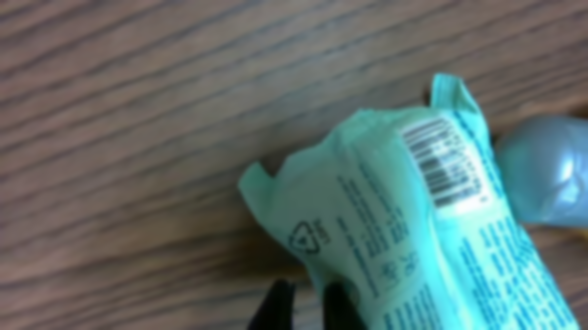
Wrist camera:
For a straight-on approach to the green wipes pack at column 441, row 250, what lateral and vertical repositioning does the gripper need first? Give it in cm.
Right 3.2 cm and up 1.9 cm
